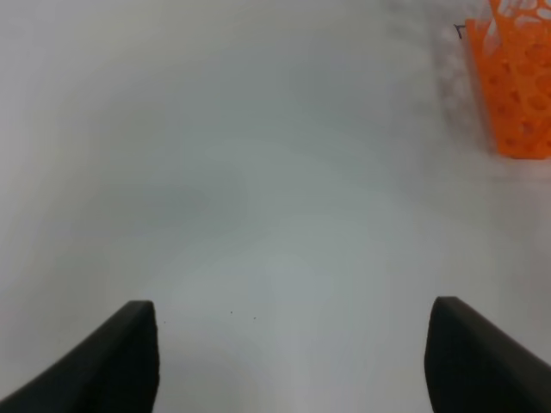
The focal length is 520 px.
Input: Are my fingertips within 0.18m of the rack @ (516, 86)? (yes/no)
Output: No
